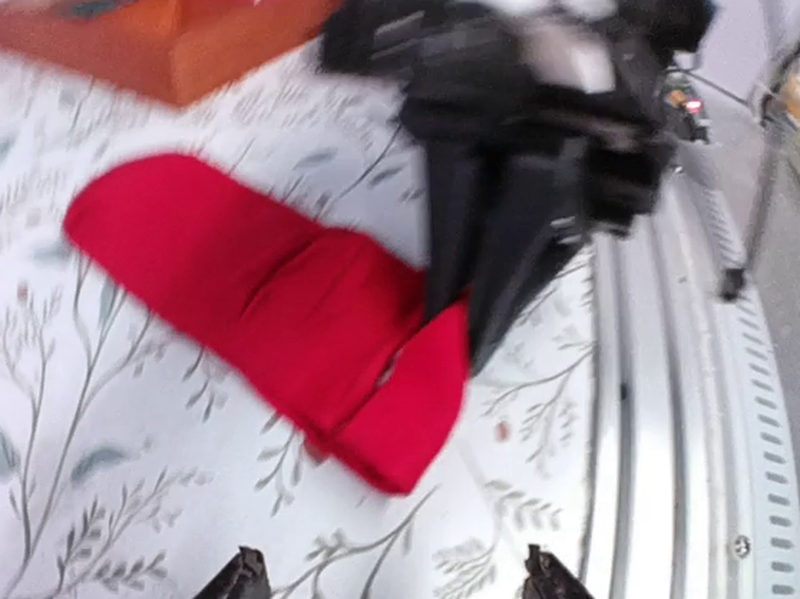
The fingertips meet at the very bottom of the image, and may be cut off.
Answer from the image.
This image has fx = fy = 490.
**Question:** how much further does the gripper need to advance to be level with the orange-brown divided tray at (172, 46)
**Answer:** Approx. 20.5 centimetres.

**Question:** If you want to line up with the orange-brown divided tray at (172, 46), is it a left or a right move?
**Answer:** Left.

